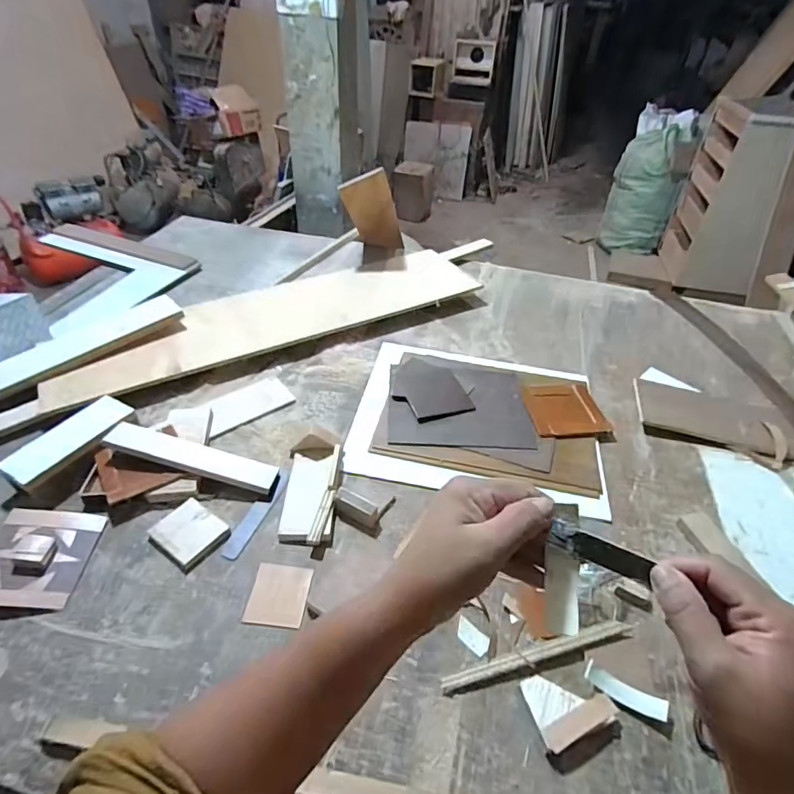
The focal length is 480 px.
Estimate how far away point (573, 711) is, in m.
0.489
